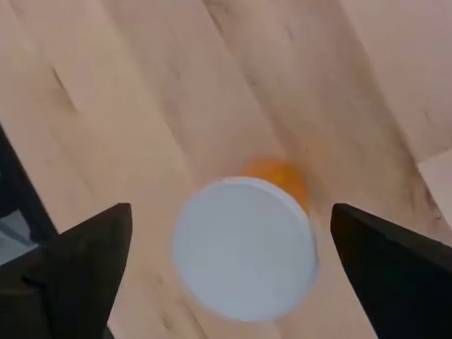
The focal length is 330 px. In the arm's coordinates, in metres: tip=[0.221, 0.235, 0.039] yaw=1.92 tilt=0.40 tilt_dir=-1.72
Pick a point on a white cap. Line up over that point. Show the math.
White cap: at (245, 258)
Going straight down, the gripper lands at: (235, 215)
Error right in the image ~ 0.007 m
Error up in the image ~ -0.009 m
Image right, in the arm's axes = (cos(yaw), sin(yaw)) = (cos(1.92), sin(1.92)) = (-0.342, 0.940)
Image up, in the arm's axes = (-sin(yaw), cos(yaw)) = (-0.940, -0.342)
Move = error right * image right + error up * image up = 0.007 * (-0.342, 0.940) + (-0.009) * (-0.940, -0.342) = (0.006, 0.010) m
Goal = tip + move = (0.221, 0.235) + (0.006, 0.010) = (0.227, 0.245) m
Distance to move = sqrt(0.006**2 + 0.010**2) = 0.012 m
Lined up already (within 0.02 m)? 0.012 < 0.02, so yes
